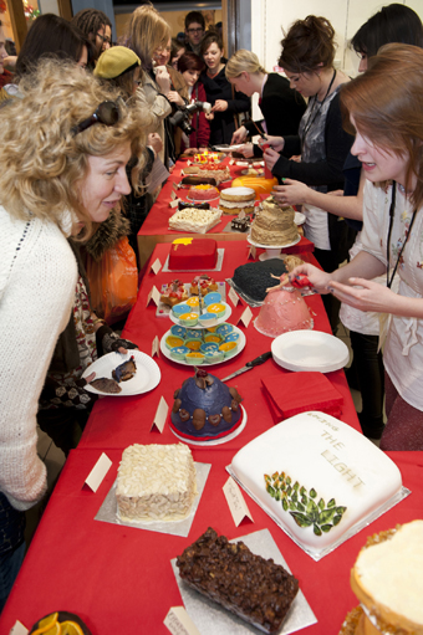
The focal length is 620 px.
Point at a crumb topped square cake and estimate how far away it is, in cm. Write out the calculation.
Position in the image: (156, 482)
Endpoints: (118, 512), (192, 455)
Size in the image = sqrt((192 - 118)**2 + (512 - 455)**2) = 93 px
True size ~ 20.9 cm
Distance from the camera = focal length * true size / size in the image = 620 * 20.9 / 93 = 139.3 cm
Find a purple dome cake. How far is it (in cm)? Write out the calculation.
Position in the image: (205, 408)
Endpoints: (171, 415), (241, 399)
Size in the image = sqrt((241 - 171)**2 + (415 - 399)**2) = 72 px
True size ~ 18.7 cm
Distance from the camera = focal length * true size / size in the image = 620 * 18.7 / 72 = 161.0 cm
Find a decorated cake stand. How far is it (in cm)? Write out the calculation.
Position in the image: (271, 249)
Endpoints: (250, 244), (299, 241)
Size in the image = sqrt((299 - 250)**2 + (244 - 241)**2) = 49 px
True size ~ 20.9 cm
Distance from the camera = focal length * true size / size in the image = 620 * 20.9 / 49 = 264.4 cm
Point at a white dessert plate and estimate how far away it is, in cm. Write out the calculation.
Position in the image: (205, 363)
Endpoints: (163, 353), (244, 347)
Size in the image = sqrt((244 - 163)**2 + (353 - 347)**2) = 81 px
True size ~ 25.7 cm
Distance from the camera = focal length * true size / size in the image = 620 * 25.7 / 81 = 196.7 cm
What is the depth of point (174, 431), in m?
1.621
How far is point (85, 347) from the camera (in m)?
1.962
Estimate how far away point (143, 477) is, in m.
1.387
